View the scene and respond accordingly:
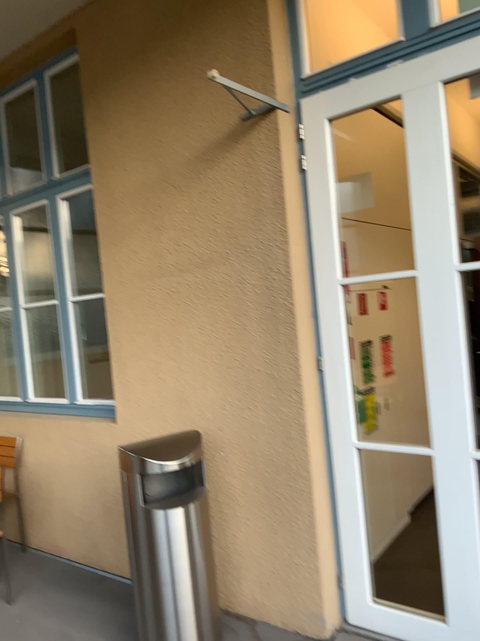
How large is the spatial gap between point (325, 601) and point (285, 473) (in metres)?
0.63

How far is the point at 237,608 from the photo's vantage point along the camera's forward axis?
286 cm

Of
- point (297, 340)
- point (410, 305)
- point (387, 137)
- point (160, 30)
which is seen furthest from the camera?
point (410, 305)

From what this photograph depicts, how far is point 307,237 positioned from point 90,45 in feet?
6.23

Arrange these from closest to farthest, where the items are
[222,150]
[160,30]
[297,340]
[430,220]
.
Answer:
[430,220]
[297,340]
[222,150]
[160,30]

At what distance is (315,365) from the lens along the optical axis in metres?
2.57

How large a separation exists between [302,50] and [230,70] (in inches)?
14.8

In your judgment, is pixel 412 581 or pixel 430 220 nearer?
pixel 430 220

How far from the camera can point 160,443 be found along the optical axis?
2426mm

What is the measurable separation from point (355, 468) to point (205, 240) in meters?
1.40

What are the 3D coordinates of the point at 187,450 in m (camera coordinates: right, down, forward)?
(-0.24, 0.63, 2.45)

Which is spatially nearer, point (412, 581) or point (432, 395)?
point (432, 395)

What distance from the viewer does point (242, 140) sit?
2.64 meters

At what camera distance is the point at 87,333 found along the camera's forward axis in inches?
148

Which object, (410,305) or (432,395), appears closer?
(432,395)

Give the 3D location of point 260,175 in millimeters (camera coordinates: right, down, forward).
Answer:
(103, -674, 2596)

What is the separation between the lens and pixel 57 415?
3775mm

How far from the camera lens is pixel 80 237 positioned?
3850 mm

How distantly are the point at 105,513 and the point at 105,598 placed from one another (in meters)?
0.50

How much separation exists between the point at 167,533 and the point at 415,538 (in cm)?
191

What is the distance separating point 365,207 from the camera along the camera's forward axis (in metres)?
3.71

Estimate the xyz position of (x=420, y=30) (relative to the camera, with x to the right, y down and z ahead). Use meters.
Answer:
(0.83, -1.30, 2.44)

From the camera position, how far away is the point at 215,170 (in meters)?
2.75
